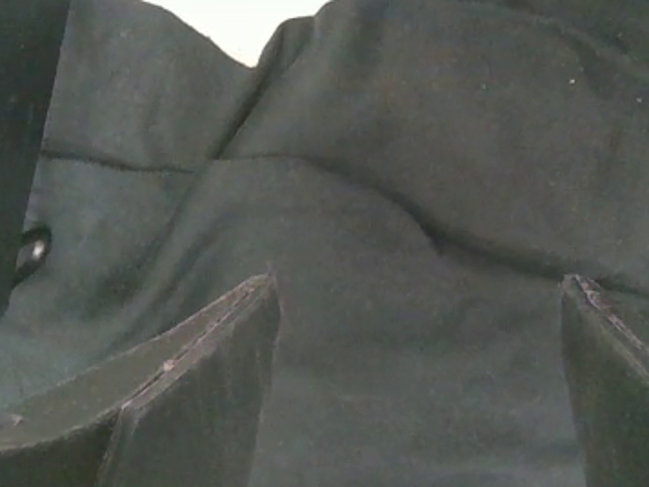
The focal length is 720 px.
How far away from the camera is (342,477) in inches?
9.56

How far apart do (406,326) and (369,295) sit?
1.5cm

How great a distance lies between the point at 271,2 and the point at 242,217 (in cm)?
6.0

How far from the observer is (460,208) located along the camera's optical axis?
0.20 m

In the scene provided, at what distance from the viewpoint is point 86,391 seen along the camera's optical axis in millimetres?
93

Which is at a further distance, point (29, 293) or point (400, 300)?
point (29, 293)

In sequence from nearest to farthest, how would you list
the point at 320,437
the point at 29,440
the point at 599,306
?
the point at 29,440
the point at 599,306
the point at 320,437

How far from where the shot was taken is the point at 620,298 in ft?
0.64

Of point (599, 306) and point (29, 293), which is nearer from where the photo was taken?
point (599, 306)

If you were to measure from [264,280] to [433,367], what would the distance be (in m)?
0.10

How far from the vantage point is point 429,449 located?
232 mm

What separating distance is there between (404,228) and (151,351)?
108mm

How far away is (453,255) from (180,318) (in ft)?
0.29

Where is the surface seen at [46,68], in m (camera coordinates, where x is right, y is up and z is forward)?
(-0.072, 0.046, 0.195)

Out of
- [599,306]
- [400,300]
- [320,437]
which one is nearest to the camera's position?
[599,306]

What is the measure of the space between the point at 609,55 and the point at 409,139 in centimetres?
5.7

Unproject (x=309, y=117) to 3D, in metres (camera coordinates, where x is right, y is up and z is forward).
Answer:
(-0.004, 0.034, 0.192)

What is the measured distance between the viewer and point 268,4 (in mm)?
195

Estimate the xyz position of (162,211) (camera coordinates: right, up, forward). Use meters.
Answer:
(-0.048, 0.010, 0.221)

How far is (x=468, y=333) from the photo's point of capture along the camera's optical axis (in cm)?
21.3

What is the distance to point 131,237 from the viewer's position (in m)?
0.23

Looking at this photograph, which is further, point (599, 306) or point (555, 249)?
point (555, 249)

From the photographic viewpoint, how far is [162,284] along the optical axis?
0.751 feet
